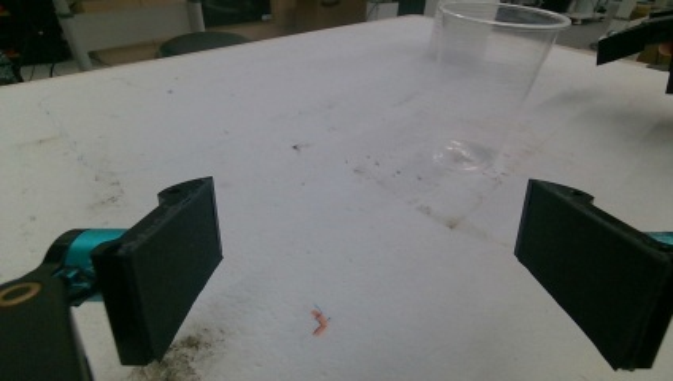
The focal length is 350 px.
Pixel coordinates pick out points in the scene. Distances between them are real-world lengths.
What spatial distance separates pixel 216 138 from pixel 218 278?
5.19 inches

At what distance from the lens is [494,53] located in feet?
0.659

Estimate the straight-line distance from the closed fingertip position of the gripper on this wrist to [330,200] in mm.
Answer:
91

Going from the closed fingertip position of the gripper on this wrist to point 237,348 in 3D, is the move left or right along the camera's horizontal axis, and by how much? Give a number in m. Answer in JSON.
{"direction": "left", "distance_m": 0.047}

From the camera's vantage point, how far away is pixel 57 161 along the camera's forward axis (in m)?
0.222

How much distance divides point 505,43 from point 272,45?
34.3 cm

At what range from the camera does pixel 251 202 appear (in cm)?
19.9

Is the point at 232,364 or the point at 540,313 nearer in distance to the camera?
the point at 232,364

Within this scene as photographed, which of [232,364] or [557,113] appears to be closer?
[232,364]

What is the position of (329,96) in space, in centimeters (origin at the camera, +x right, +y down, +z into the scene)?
(-0.7, -9.1, 33.2)

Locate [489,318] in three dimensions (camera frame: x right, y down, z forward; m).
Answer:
(0.064, 0.054, 0.144)

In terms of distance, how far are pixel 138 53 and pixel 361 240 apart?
1.923 metres

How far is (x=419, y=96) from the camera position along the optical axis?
13.53 inches

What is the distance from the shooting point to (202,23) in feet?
5.928

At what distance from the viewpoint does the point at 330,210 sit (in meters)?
0.197

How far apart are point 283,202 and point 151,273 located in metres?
0.133

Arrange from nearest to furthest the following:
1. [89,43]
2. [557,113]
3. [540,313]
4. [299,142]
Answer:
[540,313], [299,142], [557,113], [89,43]

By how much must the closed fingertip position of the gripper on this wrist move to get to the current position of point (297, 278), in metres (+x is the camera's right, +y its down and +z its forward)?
(-0.027, 0.033, 0.044)

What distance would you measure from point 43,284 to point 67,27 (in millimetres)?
1810

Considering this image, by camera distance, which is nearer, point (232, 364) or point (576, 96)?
point (232, 364)

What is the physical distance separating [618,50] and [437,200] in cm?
25.1

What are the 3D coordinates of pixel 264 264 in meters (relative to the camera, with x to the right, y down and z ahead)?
(-0.034, 0.035, 0.163)

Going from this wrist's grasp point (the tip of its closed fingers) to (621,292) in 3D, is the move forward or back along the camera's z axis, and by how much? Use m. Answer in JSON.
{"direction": "back", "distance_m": 0.059}

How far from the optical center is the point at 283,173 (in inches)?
8.79

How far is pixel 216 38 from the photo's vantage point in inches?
48.53

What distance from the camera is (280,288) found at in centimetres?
15.3

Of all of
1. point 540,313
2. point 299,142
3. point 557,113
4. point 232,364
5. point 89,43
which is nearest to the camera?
point 232,364
